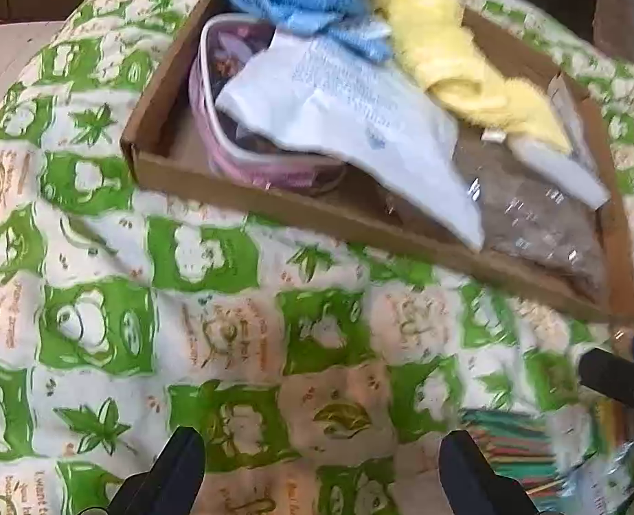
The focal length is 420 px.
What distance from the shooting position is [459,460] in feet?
0.289

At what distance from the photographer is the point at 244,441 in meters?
0.140

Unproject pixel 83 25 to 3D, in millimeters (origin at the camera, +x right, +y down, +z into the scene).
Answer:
(-156, -168, 226)

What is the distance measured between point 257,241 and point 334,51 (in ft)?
0.317

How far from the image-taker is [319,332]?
170 millimetres

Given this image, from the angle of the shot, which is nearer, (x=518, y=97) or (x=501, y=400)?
(x=501, y=400)

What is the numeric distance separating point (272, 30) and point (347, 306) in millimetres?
142

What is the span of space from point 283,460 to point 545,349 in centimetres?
16.5

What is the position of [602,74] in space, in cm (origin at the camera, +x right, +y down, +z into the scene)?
(25.3, -18.1, 29.6)

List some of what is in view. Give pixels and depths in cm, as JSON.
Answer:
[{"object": "shallow cardboard box", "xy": [161, 113], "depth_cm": 16.7}, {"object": "yellow towel", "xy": [453, 65], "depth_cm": 21.0}, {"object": "white packet", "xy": [353, 113], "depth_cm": 15.9}, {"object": "quilt", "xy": [85, 325], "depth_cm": 12.6}]

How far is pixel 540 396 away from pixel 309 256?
14.5 cm

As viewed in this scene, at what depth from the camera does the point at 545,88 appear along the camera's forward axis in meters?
0.302

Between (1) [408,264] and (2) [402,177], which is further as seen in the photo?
(1) [408,264]

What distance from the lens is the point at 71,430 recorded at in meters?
0.112

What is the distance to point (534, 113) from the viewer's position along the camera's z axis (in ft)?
0.689

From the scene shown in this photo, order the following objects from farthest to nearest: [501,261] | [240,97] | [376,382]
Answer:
[501,261] → [376,382] → [240,97]

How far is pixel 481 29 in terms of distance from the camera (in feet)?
0.894

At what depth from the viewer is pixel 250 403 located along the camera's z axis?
147 mm
